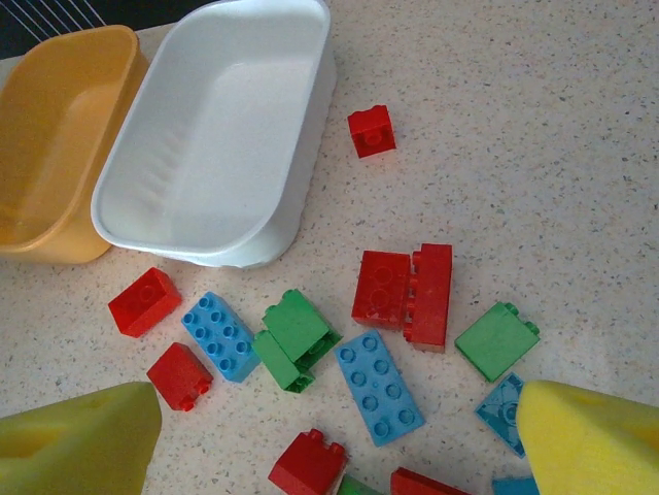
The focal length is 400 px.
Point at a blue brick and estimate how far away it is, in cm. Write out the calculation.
Pixel: (389, 411)
Endpoints: (352, 340), (401, 436)
Span in the image = √((401 − 352)² + (436 − 340)²) = 108 px
Real span ≈ 6.3 cm
Depth = focal length × real span / span in the image = 400 × 6.3 / 108 = 23.3 cm
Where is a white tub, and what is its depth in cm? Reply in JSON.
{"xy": [202, 185], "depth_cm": 37.1}
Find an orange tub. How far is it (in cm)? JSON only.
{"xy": [67, 97], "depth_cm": 45.8}
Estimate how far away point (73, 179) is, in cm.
41.8
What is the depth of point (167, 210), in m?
0.368
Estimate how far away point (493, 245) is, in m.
0.279
